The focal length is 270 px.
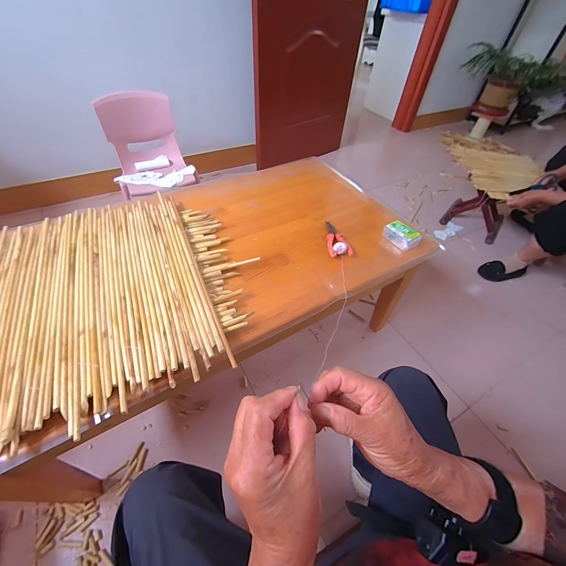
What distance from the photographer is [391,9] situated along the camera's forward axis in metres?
1.860

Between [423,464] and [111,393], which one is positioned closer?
[423,464]

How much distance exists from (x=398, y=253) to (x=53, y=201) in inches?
66.83

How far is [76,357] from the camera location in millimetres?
452

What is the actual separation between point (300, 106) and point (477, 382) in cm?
161.3

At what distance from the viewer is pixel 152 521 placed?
1.137 ft

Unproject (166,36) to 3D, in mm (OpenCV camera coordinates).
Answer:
(-550, -1167, 1271)

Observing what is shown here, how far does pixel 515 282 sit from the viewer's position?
1.157 m

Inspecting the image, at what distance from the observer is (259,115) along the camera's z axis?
1.411 metres

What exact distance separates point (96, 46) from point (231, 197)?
1.121 metres

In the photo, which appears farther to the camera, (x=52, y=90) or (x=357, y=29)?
(x=357, y=29)

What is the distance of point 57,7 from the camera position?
1082mm

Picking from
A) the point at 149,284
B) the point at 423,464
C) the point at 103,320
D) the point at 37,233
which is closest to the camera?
the point at 423,464

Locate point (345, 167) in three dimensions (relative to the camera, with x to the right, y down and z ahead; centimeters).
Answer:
(43.2, -79.7, 185.9)

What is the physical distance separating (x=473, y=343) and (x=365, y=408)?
1113 mm

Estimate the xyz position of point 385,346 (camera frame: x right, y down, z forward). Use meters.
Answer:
(0.373, 0.233, 0.981)

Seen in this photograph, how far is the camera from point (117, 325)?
49.1 cm

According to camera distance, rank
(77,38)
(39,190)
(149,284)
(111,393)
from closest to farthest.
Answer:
1. (111,393)
2. (149,284)
3. (77,38)
4. (39,190)

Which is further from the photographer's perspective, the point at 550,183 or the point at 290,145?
the point at 290,145

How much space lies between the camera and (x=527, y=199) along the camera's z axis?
39.74 inches

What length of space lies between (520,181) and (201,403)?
1513 mm

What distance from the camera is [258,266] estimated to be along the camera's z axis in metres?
0.642

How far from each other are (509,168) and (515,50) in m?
1.449
